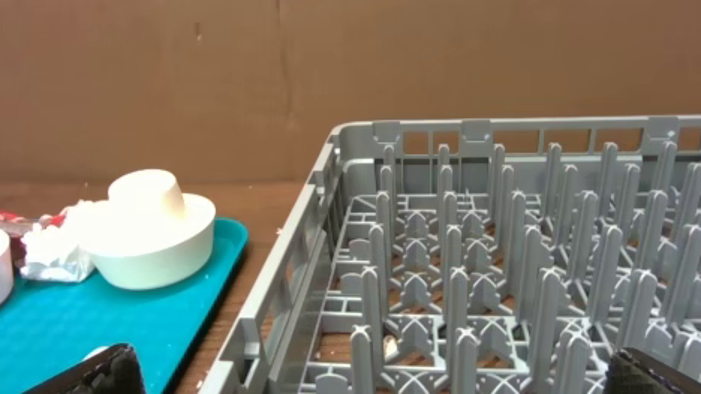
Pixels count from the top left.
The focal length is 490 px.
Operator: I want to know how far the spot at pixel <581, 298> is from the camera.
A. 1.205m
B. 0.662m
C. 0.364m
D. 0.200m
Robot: C
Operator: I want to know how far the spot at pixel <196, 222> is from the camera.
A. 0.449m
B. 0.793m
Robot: A
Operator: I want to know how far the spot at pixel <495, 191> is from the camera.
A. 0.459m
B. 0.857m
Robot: A
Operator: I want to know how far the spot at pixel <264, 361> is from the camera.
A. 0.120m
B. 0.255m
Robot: B
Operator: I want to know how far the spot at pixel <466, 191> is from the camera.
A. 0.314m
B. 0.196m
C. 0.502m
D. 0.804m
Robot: C
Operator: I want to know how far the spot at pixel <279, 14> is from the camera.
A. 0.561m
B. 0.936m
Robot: A
